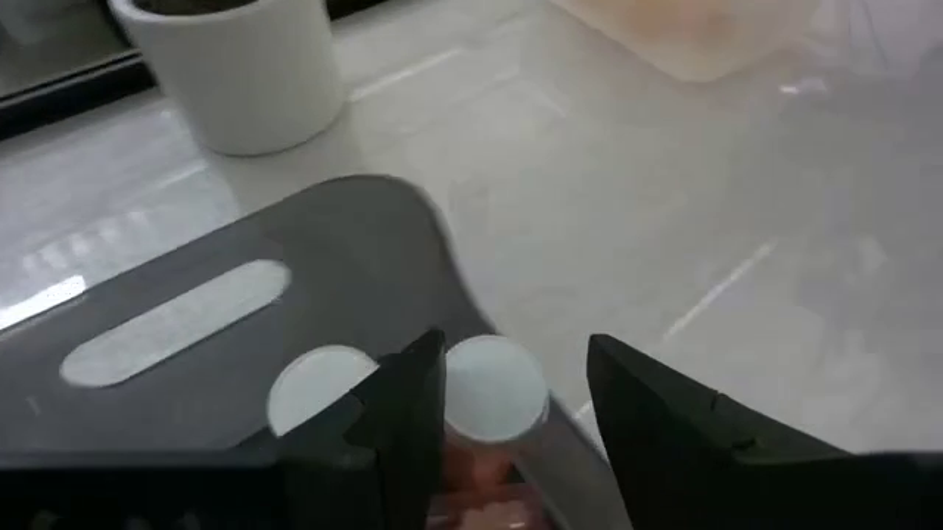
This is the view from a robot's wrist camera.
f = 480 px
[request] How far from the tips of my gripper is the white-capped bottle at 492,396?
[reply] 1.2 centimeters
